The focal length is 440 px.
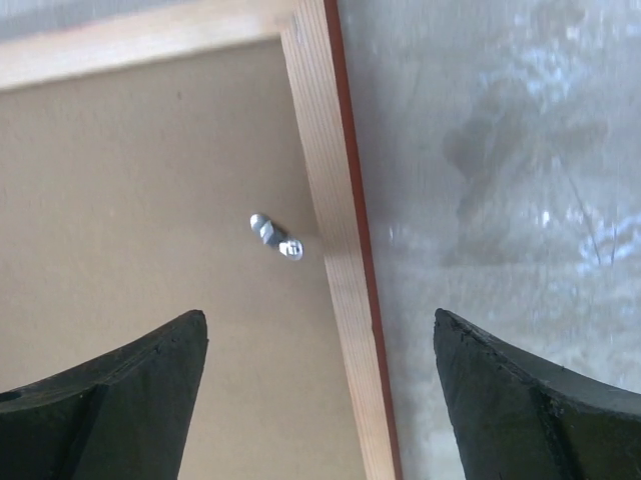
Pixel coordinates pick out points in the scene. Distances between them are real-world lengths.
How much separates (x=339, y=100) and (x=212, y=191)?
0.219 ft

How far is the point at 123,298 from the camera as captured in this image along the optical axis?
21.8 cm

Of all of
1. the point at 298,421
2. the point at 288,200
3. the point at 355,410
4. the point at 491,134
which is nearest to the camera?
the point at 491,134

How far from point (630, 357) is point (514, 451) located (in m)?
0.12

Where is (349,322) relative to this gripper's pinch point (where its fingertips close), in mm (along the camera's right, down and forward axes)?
(12, 6, 35)

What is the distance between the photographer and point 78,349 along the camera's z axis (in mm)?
246

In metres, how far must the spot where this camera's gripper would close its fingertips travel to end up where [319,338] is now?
0.05

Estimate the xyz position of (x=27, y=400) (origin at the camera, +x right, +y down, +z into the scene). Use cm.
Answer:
(-4.7, 2.6, 6.9)

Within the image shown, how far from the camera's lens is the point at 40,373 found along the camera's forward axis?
0.875 ft

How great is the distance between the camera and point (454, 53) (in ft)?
0.44

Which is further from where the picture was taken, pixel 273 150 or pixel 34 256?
pixel 34 256

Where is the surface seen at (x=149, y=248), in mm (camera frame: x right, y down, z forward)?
(-78, 4, 199)

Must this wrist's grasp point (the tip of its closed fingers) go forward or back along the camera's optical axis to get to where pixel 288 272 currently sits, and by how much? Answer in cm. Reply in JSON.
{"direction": "forward", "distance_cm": 3.8}

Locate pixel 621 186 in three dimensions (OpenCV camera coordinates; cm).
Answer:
(9.8, -1.7, 13.9)

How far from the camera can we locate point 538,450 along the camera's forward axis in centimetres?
7.5

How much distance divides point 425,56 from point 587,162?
62 mm

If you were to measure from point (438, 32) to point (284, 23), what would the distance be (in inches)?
1.85

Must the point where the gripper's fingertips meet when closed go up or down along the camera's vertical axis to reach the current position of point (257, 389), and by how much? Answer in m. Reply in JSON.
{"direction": "down", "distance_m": 0.050}

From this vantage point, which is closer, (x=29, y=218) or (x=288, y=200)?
(x=288, y=200)

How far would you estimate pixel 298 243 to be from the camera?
6.99 inches

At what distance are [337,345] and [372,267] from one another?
0.05 meters

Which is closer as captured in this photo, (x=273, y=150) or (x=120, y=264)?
(x=273, y=150)

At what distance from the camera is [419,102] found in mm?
143

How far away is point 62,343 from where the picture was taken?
0.811 feet

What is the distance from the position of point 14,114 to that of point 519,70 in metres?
0.20

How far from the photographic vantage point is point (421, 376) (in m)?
0.20

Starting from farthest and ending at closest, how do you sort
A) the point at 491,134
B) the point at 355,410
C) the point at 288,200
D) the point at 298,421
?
the point at 298,421 → the point at 355,410 → the point at 288,200 → the point at 491,134
